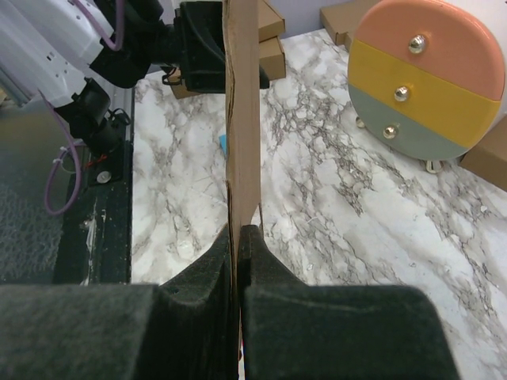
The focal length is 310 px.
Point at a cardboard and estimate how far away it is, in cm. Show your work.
Pixel: (272, 55)
Edge pixels: (270, 39), (274, 79)
Size in the image = sqrt((274 - 270)^2 + (79 - 39)^2) = 40 px
Real size ≈ 8.8 cm
Distance from the camera = focal length * real size / size in the image = 310 * 8.8 / 40 = 68.2 cm
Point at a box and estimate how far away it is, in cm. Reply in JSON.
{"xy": [341, 19], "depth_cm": 76.8}
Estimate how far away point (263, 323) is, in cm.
3.2
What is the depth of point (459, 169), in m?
0.518
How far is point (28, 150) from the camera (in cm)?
70.4
